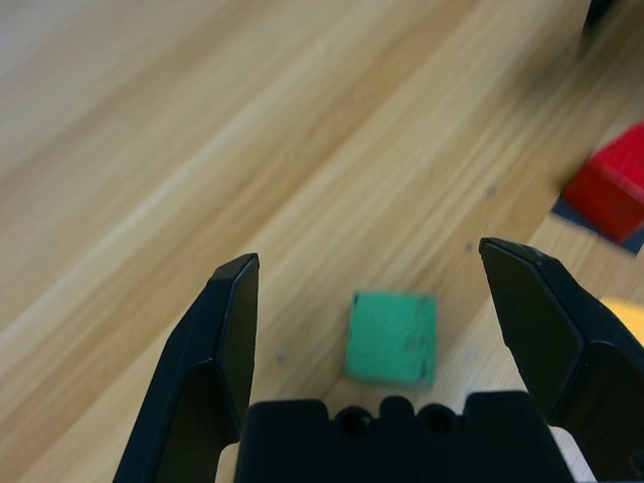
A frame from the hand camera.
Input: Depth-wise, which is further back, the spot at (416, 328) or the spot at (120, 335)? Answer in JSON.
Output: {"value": "spot at (120, 335)"}
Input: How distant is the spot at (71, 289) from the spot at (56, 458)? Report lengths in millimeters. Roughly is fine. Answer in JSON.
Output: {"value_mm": 100}
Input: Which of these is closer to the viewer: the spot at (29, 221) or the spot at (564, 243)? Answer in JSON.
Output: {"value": "spot at (564, 243)"}
